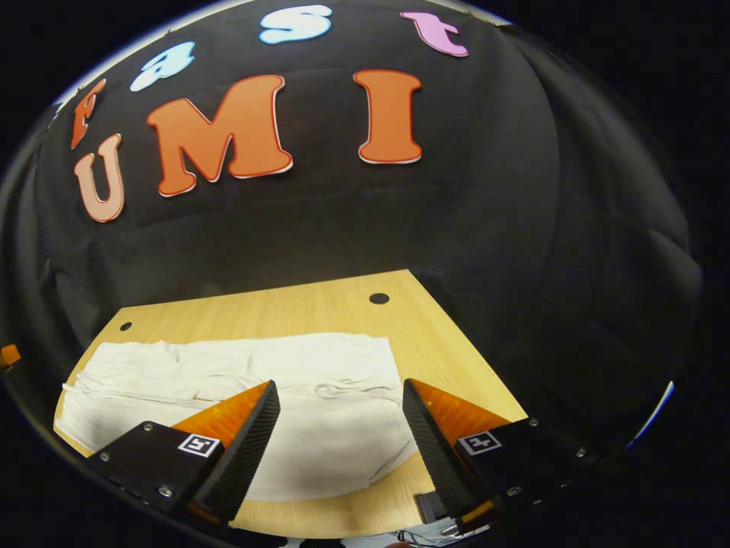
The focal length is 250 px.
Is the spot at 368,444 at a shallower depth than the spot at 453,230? yes
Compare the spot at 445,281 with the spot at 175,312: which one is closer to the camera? the spot at 175,312
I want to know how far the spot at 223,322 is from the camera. 0.540 m
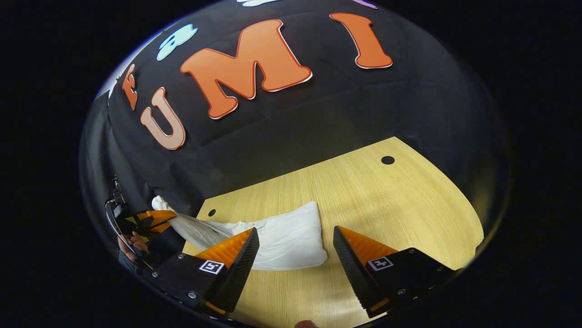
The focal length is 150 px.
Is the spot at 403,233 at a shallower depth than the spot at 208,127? yes
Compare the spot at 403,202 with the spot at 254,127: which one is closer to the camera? the spot at 403,202
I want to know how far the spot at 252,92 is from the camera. 0.381 m
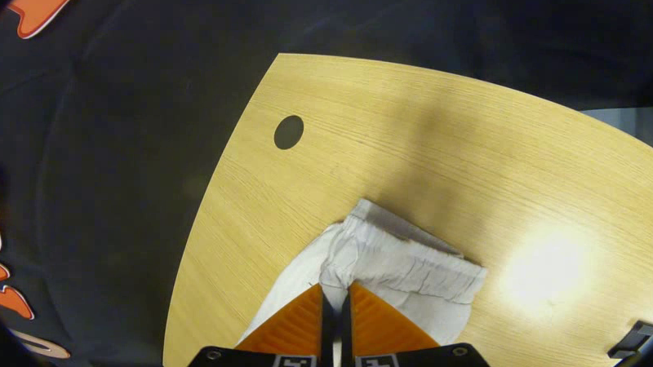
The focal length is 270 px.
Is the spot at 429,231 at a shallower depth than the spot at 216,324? yes
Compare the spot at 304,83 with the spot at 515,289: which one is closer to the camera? the spot at 515,289
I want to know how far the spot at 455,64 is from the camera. 0.480 m
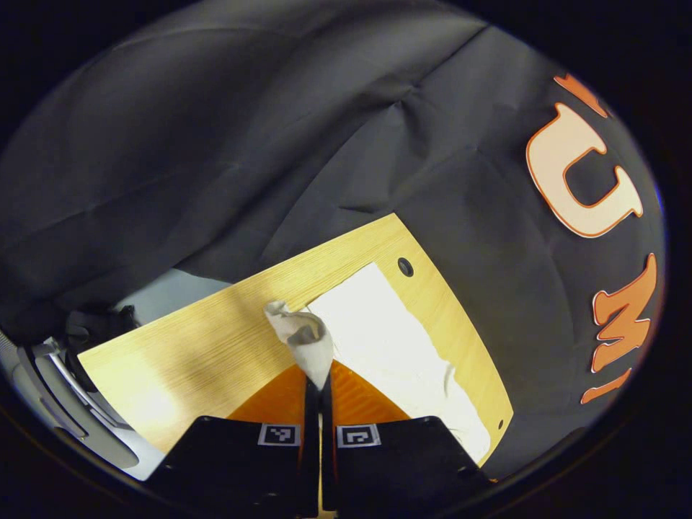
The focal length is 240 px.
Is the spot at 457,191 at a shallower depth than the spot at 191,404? no
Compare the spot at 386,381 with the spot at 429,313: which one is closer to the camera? the spot at 386,381
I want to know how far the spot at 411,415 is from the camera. 0.321 m
